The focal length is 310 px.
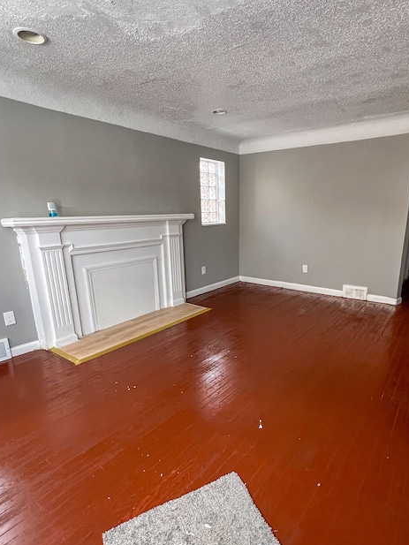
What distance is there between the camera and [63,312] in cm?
329

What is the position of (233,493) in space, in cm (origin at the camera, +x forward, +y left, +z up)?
(148, -15, -111)

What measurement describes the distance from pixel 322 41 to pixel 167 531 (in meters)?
2.97

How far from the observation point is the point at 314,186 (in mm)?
4748

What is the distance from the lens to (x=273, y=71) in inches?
103

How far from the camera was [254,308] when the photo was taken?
4278mm

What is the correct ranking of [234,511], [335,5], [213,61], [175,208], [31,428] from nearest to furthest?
[234,511] < [335,5] < [31,428] < [213,61] < [175,208]

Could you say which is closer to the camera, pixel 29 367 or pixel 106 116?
pixel 29 367

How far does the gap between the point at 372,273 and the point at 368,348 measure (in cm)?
177

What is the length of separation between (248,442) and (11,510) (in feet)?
4.05

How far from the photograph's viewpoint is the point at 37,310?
3.16m

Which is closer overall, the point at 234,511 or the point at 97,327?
the point at 234,511

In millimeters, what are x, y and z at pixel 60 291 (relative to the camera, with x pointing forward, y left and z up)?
(3229, 1418, -210)

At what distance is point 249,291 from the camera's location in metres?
5.20

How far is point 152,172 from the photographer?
412 cm

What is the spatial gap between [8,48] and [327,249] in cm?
421

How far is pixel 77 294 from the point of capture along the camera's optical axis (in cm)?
342

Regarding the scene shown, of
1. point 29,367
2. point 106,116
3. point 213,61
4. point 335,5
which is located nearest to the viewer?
point 335,5

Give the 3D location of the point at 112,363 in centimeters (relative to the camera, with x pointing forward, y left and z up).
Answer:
(291, 84, -85)

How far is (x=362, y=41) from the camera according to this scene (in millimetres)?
2122

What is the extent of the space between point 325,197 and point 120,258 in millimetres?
3119

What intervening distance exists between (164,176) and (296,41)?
2.43 meters

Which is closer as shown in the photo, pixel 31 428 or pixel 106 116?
pixel 31 428
